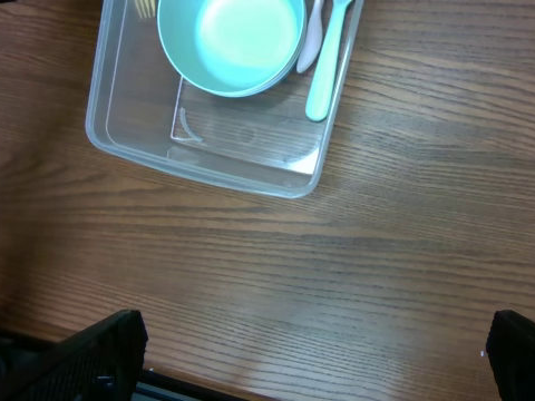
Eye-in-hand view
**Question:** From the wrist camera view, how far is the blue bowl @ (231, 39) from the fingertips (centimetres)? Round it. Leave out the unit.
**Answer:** 31

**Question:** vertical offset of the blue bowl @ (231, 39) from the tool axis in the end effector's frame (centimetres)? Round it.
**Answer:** up by 7

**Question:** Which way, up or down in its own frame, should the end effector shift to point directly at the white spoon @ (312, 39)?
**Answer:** up

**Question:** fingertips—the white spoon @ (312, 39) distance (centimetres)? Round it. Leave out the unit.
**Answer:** 30

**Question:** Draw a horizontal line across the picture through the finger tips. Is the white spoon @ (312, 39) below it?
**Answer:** no

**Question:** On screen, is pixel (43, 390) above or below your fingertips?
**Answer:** below

